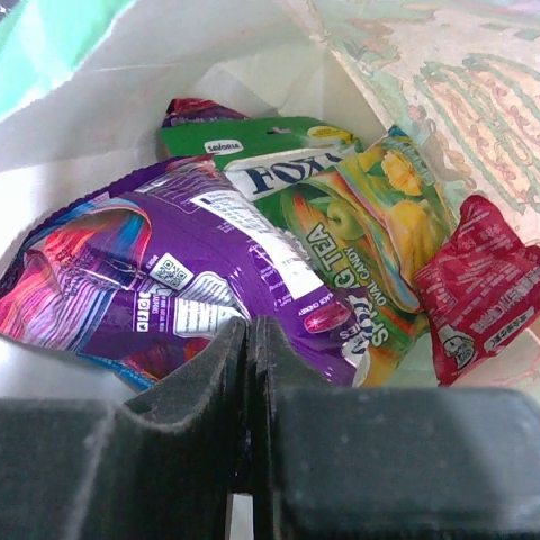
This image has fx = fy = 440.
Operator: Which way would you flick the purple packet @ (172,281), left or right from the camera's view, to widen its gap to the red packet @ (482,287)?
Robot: Left.
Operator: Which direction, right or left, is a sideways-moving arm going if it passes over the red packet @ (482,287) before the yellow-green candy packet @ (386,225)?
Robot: Left.
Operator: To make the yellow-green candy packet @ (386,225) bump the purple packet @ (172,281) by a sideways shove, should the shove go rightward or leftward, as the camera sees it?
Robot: Leftward.
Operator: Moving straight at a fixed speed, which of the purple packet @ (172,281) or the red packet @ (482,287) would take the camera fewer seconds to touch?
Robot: The purple packet.
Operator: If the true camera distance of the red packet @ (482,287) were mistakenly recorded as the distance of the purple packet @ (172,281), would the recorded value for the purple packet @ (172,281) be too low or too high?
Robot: Too high.
